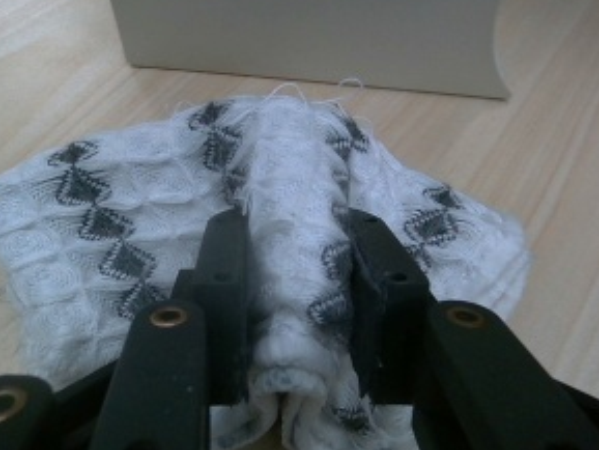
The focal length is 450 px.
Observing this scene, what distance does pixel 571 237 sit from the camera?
15.3 cm

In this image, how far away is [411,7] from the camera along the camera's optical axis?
140mm

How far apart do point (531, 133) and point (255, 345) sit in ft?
0.449

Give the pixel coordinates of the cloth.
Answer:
(121, 239)

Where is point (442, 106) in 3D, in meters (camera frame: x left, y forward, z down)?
(-0.051, 0.168, -0.043)

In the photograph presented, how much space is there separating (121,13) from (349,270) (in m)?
0.113

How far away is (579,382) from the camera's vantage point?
0.133 meters

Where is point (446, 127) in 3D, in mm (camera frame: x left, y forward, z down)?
(-51, 165, -34)

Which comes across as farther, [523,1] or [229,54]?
[523,1]

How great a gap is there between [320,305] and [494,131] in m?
0.116

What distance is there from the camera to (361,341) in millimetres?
83

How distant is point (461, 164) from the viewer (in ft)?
0.520

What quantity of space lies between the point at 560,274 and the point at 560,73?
0.086 m

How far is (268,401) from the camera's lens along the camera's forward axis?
87 millimetres

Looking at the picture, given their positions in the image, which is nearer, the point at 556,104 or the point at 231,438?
the point at 231,438

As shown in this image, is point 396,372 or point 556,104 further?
point 556,104

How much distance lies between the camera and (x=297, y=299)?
0.274 feet

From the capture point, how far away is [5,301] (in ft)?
0.376
